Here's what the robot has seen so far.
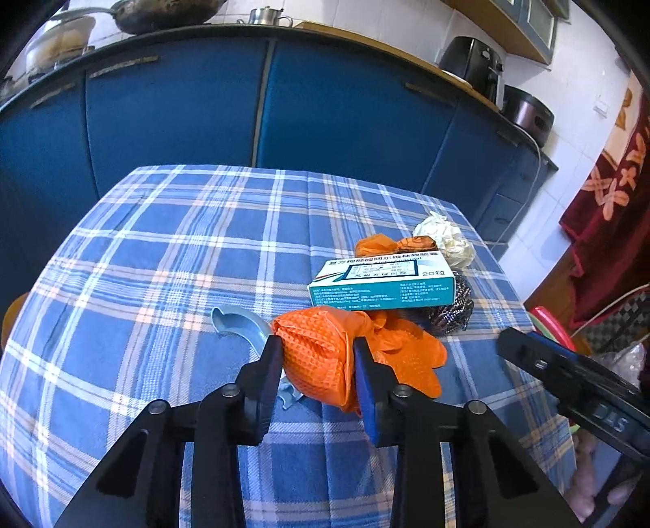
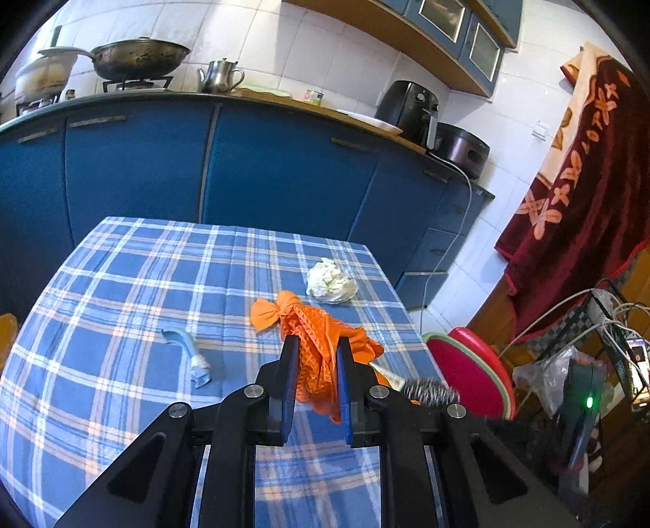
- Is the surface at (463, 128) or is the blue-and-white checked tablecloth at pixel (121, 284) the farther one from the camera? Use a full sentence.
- Looking at the surface at (463, 128) and the blue-and-white checked tablecloth at pixel (121, 284), the one further back is the surface at (463, 128).
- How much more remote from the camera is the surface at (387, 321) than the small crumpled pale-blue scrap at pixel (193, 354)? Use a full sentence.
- The difference in camera distance, the surface at (387, 321) minus the small crumpled pale-blue scrap at pixel (193, 354), is 0.149 metres.
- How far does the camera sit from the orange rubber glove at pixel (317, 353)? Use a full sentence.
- The orange rubber glove at pixel (317, 353) lies at roughly 0.118 metres from the camera.
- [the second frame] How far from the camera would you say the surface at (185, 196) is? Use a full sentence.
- From where the picture was taken, the surface at (185, 196) is about 0.516 metres away.
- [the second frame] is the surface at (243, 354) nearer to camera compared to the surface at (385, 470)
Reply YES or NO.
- NO.
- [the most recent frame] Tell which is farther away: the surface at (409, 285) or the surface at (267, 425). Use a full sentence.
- Comparing how far the surface at (409, 285) and the surface at (267, 425) are from the camera, the farther is the surface at (409, 285).
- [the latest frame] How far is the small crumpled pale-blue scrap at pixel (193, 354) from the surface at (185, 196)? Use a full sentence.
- The vector from the small crumpled pale-blue scrap at pixel (193, 354) to the surface at (185, 196) has a length of 0.457 metres.
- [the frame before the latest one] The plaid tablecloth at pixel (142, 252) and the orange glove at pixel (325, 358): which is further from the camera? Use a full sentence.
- Depth comparison of the plaid tablecloth at pixel (142, 252) and the orange glove at pixel (325, 358): the farther is the plaid tablecloth.
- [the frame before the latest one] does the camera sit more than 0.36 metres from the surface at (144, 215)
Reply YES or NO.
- NO.
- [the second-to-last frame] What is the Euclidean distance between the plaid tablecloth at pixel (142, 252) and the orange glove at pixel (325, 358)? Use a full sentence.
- A string stretched from the plaid tablecloth at pixel (142, 252) to the orange glove at pixel (325, 358) would measure 0.187 metres.
